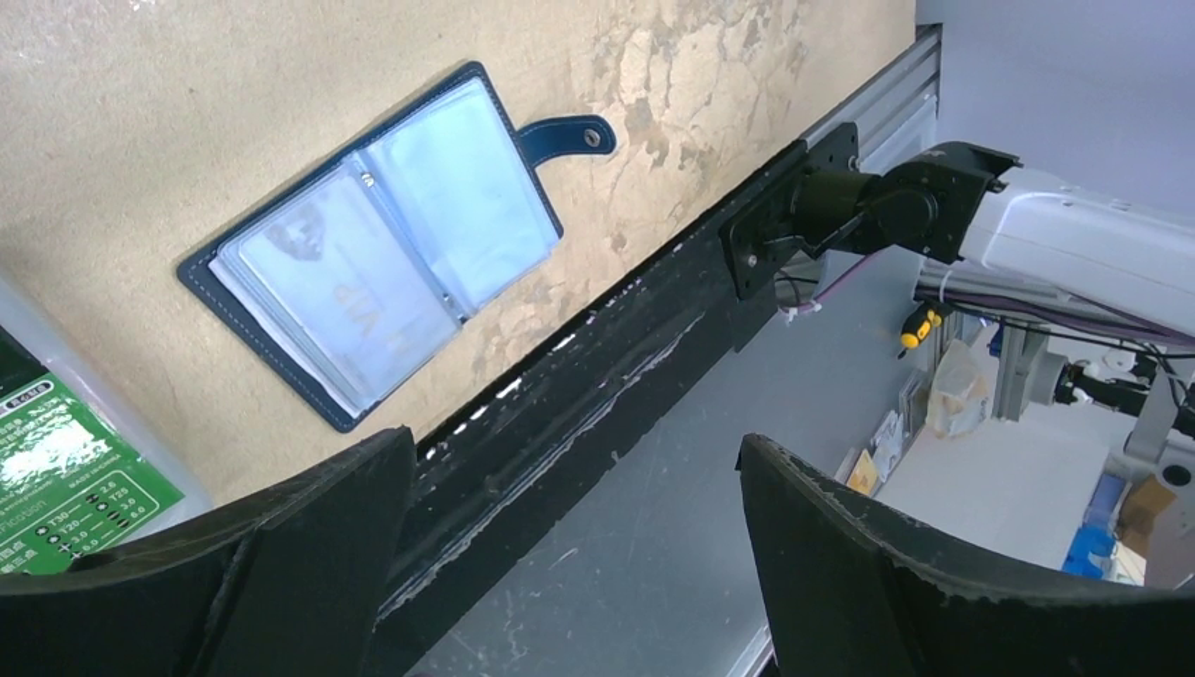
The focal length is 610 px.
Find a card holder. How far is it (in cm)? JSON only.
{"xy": [345, 281], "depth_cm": 26.2}
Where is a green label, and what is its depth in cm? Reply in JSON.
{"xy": [85, 492], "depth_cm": 18.8}
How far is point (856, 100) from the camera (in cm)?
54.9
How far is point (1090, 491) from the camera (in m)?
2.44
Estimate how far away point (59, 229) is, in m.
0.20
